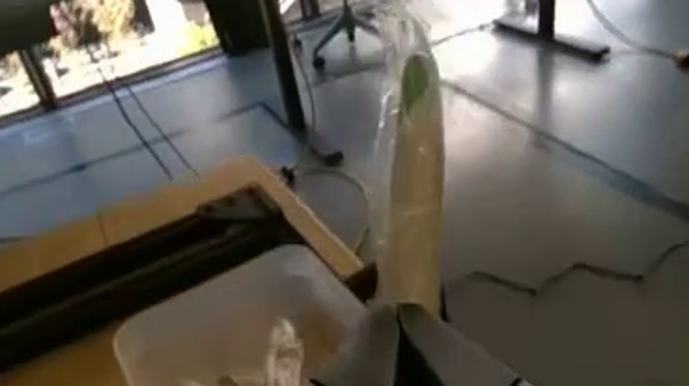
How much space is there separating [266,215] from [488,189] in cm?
161.6

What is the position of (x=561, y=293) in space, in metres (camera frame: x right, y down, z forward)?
(0.566, 0.264, 1.571)

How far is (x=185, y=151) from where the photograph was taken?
102.00 inches

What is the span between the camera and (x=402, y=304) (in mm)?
105

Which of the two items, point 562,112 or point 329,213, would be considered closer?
point 329,213

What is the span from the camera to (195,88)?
317.3 cm

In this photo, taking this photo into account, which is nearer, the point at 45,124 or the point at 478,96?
the point at 478,96

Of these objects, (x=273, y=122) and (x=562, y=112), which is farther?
(x=273, y=122)

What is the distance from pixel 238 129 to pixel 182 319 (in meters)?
2.387

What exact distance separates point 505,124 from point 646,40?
0.923 meters

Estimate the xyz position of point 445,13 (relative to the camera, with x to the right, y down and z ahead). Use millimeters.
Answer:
(578, -1025, 3521)

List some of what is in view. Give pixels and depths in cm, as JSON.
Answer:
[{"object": "white bin", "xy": [226, 360], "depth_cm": 36.1}, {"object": "toothbrush", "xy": [404, 148], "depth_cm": 12.2}]

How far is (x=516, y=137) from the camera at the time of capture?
2257mm

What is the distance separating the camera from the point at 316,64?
10.294 ft

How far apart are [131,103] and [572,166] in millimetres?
2206

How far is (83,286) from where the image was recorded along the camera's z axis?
1.541 ft

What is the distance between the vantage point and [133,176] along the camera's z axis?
2474 mm

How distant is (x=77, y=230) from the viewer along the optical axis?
1.802ft
